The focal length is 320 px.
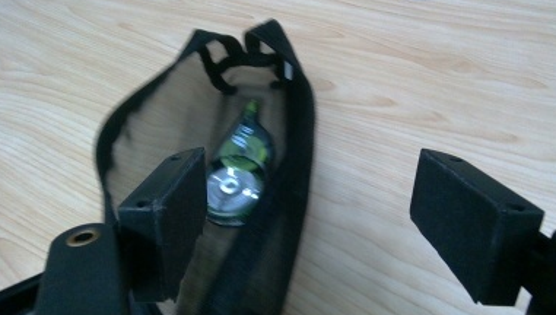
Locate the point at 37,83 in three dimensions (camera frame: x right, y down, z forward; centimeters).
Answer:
(-23.9, -7.3, 31.2)

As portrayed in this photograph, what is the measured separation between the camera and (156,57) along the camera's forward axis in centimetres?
31.1

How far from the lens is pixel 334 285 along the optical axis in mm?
179

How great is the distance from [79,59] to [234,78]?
7.13 inches

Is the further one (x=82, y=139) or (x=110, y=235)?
(x=82, y=139)

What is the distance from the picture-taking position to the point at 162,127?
25.0 cm

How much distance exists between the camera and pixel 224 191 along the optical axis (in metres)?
0.204

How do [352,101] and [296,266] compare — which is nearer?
[296,266]

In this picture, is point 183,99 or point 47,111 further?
point 47,111

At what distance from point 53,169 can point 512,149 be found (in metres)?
0.339

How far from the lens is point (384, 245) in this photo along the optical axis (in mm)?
188

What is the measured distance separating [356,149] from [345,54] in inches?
4.00

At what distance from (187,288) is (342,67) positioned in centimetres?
20.7

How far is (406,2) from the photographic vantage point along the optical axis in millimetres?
311

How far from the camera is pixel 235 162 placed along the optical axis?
21.3cm

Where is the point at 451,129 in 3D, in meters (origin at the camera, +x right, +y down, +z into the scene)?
(0.124, -0.020, 0.226)

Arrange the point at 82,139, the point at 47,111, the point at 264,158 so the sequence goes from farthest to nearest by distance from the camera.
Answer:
the point at 47,111
the point at 82,139
the point at 264,158

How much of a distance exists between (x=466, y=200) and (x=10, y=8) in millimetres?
544

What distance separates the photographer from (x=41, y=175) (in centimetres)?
24.8

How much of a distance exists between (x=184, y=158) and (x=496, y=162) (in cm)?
20.6

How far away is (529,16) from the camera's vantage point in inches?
10.97

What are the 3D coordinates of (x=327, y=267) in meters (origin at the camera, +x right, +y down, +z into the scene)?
(0.029, 0.064, 0.185)

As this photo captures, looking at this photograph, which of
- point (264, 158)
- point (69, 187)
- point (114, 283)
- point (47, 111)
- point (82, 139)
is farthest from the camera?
point (47, 111)
